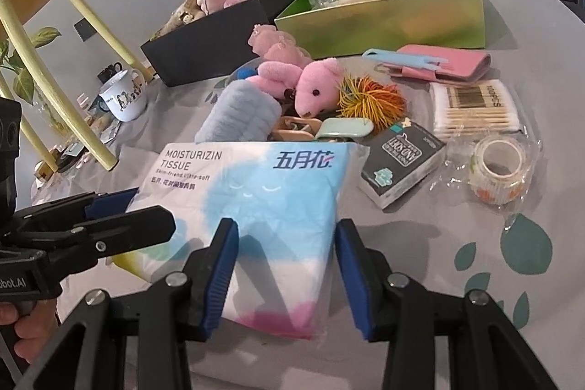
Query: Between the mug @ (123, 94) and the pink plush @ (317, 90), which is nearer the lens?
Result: pink plush
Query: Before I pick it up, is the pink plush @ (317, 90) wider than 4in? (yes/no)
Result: No
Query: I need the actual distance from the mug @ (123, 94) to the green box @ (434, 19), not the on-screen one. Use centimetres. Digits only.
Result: 54.3
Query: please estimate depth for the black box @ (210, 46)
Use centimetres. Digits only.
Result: 43.3
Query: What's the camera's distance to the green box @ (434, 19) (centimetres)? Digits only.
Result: 26.2
